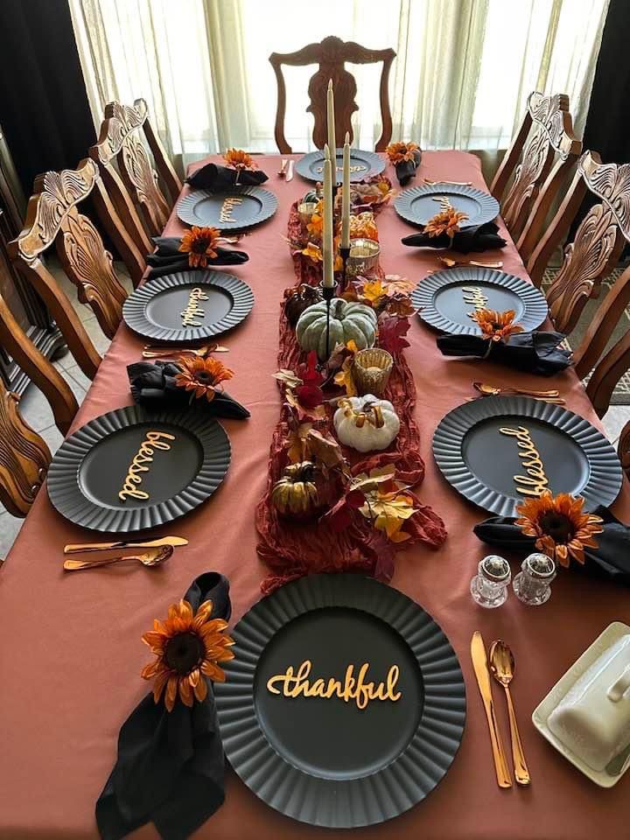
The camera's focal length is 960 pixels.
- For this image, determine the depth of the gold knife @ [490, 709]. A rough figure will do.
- roughly 1.2 m
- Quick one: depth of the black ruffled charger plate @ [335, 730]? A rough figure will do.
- roughly 1.2 m
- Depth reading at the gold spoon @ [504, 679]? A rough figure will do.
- roughly 1.2 m
